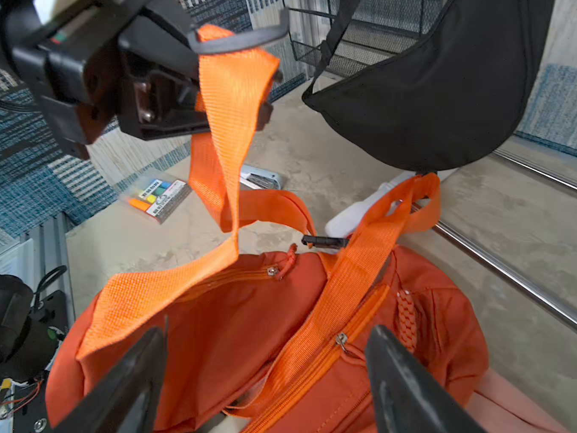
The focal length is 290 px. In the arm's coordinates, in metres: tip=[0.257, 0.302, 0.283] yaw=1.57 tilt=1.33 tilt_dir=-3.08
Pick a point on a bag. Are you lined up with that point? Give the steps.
Bag: pixel (258, 313)
Going straight down, the gripper lands: below the picture
Gap right in the picture: about -0.067 m
Gap up in the picture: about 0.126 m
Picture right, in the arm's axes = (cos(yaw), sin(yaw)) = (cos(1.57), sin(1.57)) = (0.001, 1.000)
Picture up, in the arm's axes = (-sin(yaw), cos(yaw)) = (-1.000, 0.001)
Move = gap right * picture right + gap up * picture up = -0.067 * (0.001, 1.000) + 0.126 * (-1.000, 0.001) = (-0.126, -0.067) m
Target = tip + move = (0.257, 0.302) + (-0.126, -0.067) = (0.131, 0.235) m
Length of the move = sqrt((-0.126)^2 + (-0.067)^2) = 0.143 m
Lined up (within 0.02 m)? 0.143 >= 0.02, so no
